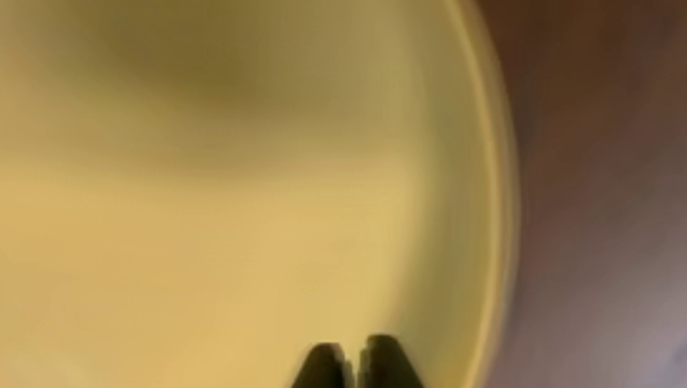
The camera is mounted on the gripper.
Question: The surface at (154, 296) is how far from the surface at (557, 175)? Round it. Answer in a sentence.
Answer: A straight line from the surface at (557, 175) to the surface at (154, 296) would be 10 cm long.

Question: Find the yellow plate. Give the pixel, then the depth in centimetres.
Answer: (91, 86), 19 cm

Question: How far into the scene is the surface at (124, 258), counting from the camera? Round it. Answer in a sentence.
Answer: The depth at the surface at (124, 258) is 20 cm.

